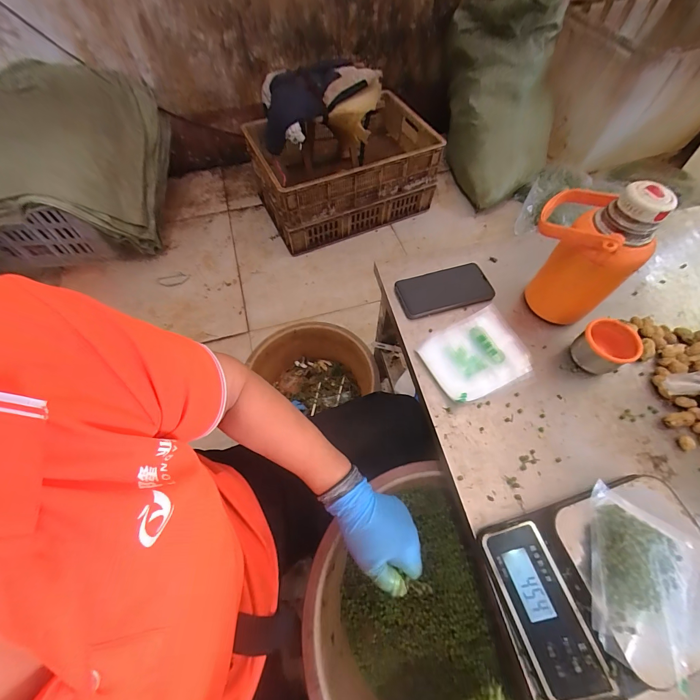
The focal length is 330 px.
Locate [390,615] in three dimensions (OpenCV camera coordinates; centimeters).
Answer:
(6.1, 40.1, 49.4)

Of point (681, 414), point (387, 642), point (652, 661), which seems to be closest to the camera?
point (652, 661)

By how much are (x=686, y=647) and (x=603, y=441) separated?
0.680 ft

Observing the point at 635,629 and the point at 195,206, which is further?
the point at 195,206

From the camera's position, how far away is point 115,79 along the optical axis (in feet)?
4.090

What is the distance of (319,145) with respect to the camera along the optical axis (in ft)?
4.348

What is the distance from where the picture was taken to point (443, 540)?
1.545 feet

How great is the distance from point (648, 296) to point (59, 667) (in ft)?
2.679

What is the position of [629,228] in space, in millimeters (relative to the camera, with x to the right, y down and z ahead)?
(332, -144, 389)

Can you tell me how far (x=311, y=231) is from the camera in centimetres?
120.1

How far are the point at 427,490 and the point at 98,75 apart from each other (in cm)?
177.4

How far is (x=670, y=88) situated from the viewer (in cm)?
124.7

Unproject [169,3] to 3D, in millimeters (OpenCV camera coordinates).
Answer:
(-616, -1183, 1116)

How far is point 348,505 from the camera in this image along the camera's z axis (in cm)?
36.4

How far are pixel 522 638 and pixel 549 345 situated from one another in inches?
14.68

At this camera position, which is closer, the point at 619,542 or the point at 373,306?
the point at 619,542

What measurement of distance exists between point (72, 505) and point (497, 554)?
1.244 feet

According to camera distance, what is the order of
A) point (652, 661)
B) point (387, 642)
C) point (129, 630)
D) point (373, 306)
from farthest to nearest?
point (373, 306), point (387, 642), point (652, 661), point (129, 630)

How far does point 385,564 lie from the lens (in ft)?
1.161

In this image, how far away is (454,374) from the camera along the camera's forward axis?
0.464 metres

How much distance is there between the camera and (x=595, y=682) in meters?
0.293

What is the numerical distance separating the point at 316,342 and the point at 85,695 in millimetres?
807

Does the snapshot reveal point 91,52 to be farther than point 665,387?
Yes
